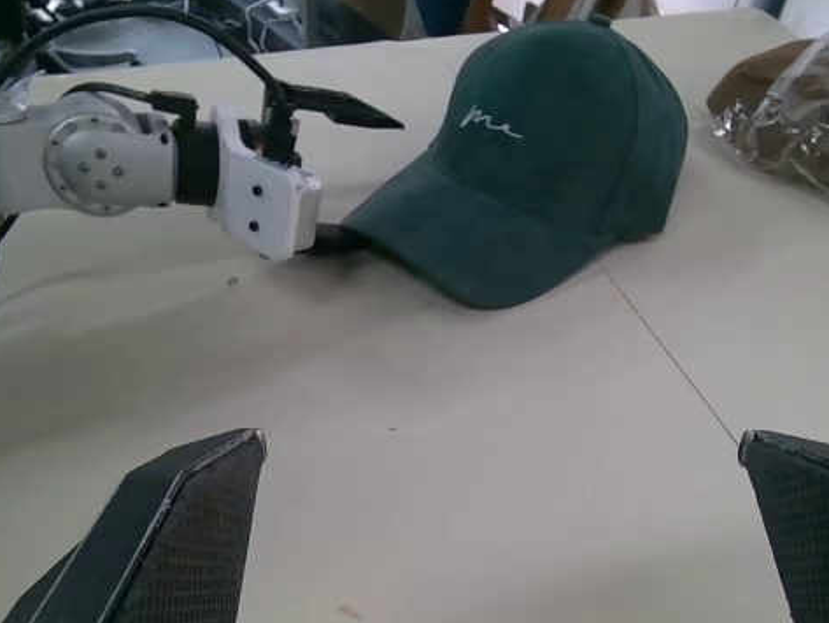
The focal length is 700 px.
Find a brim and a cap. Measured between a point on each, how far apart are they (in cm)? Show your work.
Brim: pixel (489, 255), depth ≈ 44.0 cm
Cap: pixel (551, 164), depth ≈ 44.2 cm
Difference across the image ≈ 7.1 cm
Depth difference = 44.2 - 44.0 = 0.2 cm
Total distance = sqrt(difference across the image^2 + depth difference^2) = sqrt(7.1^2 + 0.2^2) = 7.1 cm
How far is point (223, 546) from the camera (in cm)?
8.4
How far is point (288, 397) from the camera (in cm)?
38.1
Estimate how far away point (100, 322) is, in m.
0.42
